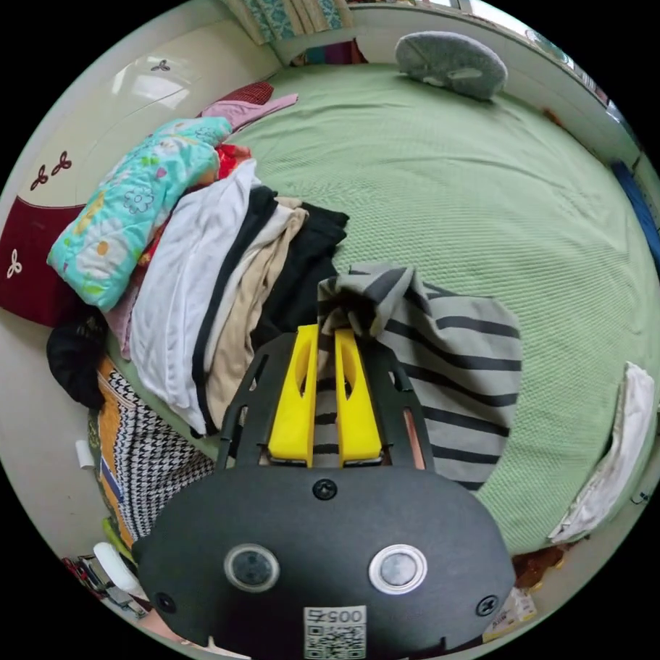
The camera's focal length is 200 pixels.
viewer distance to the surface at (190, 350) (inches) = 6.8
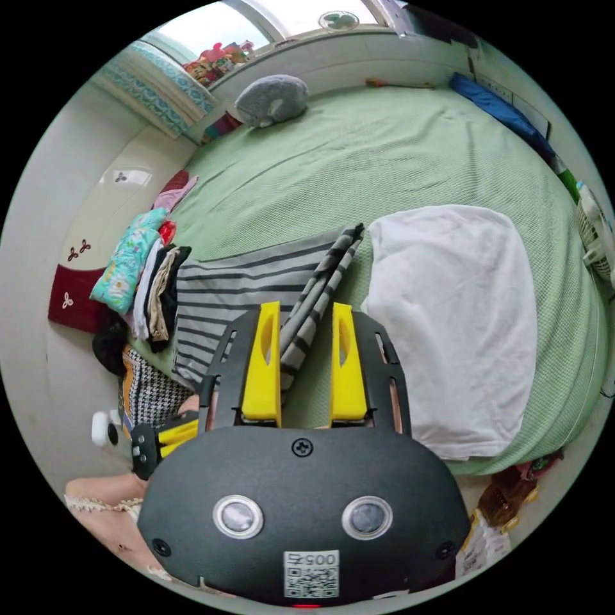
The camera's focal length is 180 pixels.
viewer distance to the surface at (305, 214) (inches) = 13.7
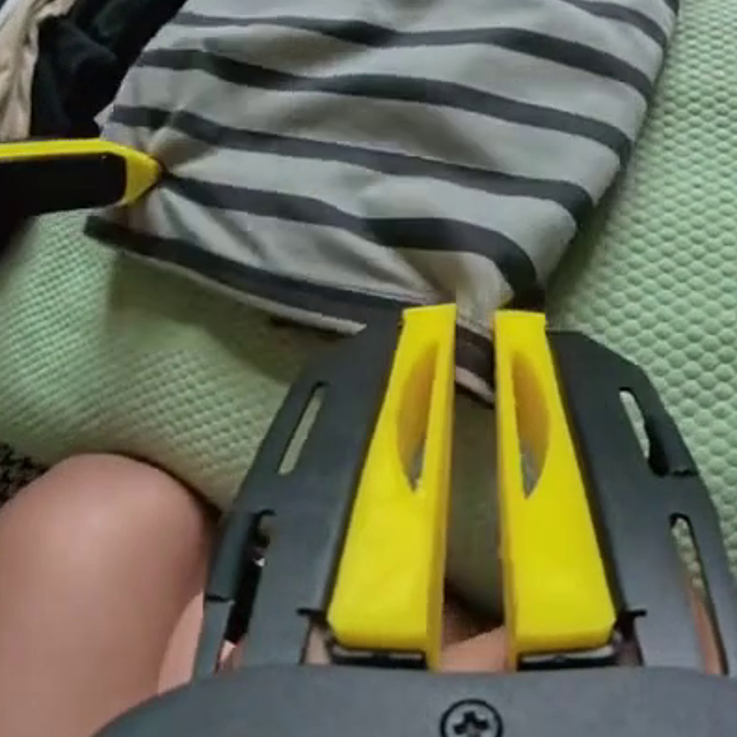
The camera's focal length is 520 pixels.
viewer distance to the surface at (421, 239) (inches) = 7.3
